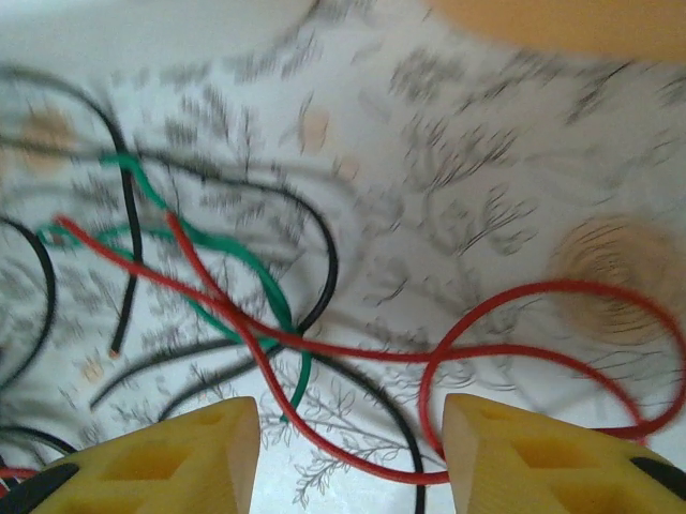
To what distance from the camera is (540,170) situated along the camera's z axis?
127 mm

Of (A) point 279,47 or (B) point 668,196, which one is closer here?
(B) point 668,196

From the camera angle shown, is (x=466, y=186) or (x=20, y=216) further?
(x=20, y=216)

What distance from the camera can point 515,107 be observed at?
0.128m

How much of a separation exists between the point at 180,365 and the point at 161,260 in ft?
0.134

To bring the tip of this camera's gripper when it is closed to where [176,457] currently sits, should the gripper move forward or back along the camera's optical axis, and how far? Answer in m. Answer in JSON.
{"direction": "back", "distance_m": 0.022}

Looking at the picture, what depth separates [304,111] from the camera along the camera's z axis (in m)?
0.145

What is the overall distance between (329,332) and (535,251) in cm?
7.1

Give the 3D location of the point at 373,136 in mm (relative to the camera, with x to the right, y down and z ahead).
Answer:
(9, -40, 139)

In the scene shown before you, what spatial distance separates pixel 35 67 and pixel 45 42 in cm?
1.1

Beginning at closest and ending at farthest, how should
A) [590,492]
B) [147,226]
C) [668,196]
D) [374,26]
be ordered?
[590,492] → [668,196] → [374,26] → [147,226]

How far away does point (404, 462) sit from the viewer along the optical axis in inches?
5.41

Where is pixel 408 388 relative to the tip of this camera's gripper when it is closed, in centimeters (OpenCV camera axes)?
(1.9, 0.8, 4.4)

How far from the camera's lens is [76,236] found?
168 millimetres

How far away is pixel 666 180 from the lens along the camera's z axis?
0.119 meters

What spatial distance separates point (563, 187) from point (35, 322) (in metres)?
0.209

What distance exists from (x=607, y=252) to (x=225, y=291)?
0.126 meters

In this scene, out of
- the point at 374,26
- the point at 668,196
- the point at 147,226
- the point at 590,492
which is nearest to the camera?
the point at 590,492

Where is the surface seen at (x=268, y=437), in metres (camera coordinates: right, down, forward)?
(-0.028, 0.065, 0.149)

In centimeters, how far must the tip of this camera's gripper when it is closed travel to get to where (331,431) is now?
5.6

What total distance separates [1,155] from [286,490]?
0.183m

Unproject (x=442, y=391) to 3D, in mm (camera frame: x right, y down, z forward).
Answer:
(31, 43, 134)

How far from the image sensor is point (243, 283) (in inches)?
5.96

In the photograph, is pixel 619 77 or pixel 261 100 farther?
pixel 261 100

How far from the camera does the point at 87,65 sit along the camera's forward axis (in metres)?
0.167

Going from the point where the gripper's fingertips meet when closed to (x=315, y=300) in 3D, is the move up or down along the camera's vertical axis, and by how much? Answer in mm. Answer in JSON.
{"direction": "up", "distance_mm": 21}

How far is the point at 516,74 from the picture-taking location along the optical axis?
0.128 meters
